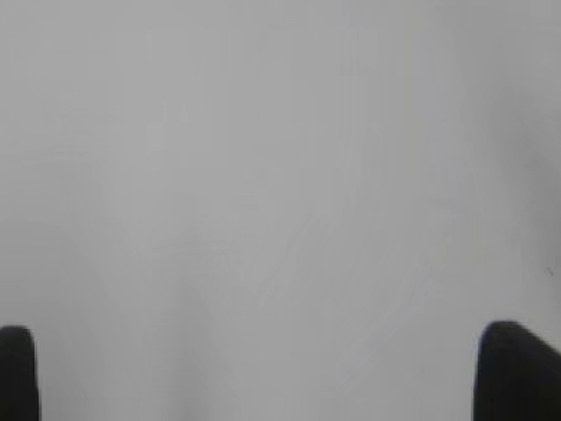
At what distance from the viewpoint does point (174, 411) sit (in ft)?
1.194

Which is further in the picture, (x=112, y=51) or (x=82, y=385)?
(x=112, y=51)

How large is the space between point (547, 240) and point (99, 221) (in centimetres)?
28.6

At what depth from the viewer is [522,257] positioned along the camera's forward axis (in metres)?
0.459

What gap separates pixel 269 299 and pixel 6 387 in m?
0.310

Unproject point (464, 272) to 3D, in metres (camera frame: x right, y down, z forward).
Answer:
(0.112, 0.037, 0.445)

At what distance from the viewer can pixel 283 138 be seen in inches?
19.43

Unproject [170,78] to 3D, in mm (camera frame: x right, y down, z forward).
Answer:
(-82, -98, 516)

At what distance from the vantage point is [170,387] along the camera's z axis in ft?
1.219

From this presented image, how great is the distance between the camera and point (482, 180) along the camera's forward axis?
497 mm

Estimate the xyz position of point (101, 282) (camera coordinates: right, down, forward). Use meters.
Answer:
(-0.103, 0.041, 0.402)

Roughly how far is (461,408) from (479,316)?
0.199 ft

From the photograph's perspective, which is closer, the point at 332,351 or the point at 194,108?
the point at 332,351

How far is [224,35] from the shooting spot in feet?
1.825

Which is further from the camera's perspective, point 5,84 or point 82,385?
point 5,84

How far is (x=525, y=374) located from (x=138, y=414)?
28.9 cm

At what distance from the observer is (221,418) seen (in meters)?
0.365

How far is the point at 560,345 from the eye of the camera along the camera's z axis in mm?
424

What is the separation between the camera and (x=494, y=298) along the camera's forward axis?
0.437 metres

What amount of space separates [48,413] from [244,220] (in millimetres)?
161

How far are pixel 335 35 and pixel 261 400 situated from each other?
1.048 feet
